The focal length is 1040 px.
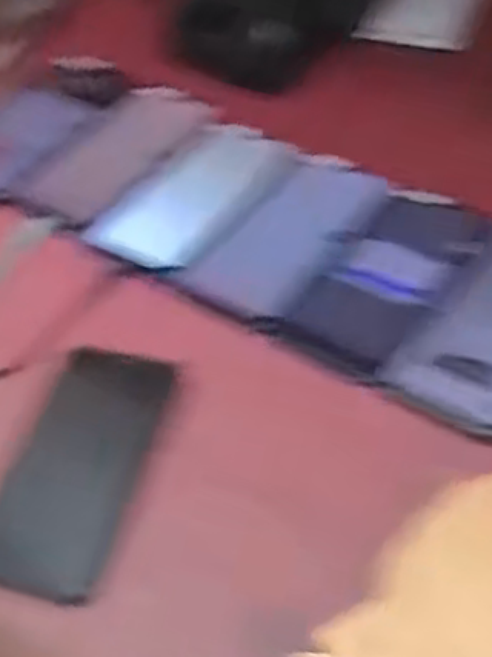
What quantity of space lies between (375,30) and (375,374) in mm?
376

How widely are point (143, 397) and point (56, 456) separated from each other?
0.194 feet

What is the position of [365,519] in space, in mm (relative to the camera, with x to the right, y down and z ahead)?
(60, 96, 527)

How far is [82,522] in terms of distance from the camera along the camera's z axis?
0.554m

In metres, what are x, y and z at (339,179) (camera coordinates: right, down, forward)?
(0.063, -0.102, 0.726)

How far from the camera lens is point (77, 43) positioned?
34.89 inches

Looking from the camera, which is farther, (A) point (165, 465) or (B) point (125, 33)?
(B) point (125, 33)

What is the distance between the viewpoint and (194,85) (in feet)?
2.924

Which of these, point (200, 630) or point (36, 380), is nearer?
point (200, 630)

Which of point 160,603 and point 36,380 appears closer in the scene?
point 160,603

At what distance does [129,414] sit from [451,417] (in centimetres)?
17.9

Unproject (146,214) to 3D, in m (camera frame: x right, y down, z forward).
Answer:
(-0.069, -0.078, 0.719)

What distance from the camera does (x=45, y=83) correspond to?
834mm

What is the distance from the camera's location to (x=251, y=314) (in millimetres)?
661

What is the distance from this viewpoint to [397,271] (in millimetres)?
661

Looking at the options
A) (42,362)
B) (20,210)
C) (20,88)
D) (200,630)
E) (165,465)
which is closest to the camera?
(200,630)

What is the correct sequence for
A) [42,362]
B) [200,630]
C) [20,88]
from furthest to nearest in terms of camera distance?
[20,88] → [42,362] → [200,630]

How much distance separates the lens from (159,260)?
2.261 ft

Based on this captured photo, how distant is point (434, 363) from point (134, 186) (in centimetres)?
25.7

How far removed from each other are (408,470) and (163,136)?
1.147 feet

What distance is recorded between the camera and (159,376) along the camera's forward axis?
0.591m

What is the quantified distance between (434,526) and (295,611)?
3.11 inches

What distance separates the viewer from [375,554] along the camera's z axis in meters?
0.512
